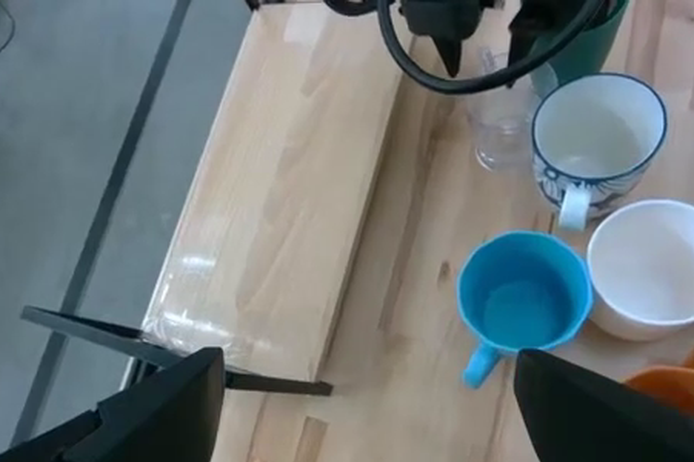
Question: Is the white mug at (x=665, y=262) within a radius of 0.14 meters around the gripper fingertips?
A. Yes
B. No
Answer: B

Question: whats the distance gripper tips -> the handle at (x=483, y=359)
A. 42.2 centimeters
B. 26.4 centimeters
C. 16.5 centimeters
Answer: B

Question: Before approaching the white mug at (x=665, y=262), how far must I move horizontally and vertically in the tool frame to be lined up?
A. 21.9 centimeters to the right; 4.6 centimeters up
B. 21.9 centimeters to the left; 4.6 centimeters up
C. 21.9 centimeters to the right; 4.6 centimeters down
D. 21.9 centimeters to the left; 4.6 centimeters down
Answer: C

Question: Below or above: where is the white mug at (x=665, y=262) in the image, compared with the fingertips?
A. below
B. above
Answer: B

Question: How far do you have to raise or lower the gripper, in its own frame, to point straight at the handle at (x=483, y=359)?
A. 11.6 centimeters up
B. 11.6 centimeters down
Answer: B

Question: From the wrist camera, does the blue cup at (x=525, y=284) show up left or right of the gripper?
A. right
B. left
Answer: A

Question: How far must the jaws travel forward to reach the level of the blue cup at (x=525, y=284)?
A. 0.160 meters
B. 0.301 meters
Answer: B

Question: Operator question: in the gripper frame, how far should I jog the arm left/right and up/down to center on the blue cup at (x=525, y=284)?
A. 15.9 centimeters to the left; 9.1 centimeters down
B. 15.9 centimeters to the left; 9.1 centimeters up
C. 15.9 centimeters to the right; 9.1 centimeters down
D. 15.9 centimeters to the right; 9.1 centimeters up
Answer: C

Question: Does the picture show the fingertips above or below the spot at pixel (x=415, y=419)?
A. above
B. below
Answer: A

